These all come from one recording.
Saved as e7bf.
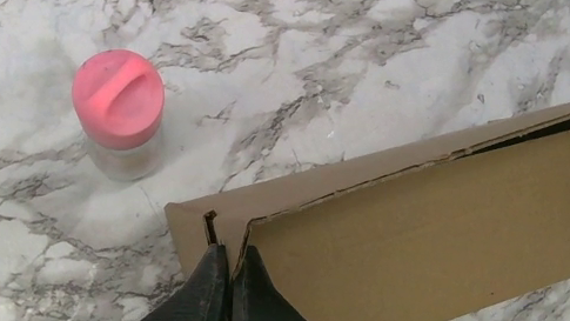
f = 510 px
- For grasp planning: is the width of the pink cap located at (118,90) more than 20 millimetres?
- yes
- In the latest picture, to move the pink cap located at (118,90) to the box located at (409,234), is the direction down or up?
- down
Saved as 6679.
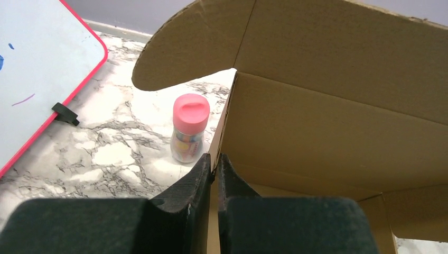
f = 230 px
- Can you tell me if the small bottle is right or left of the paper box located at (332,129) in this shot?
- left
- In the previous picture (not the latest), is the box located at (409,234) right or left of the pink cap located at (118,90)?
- right
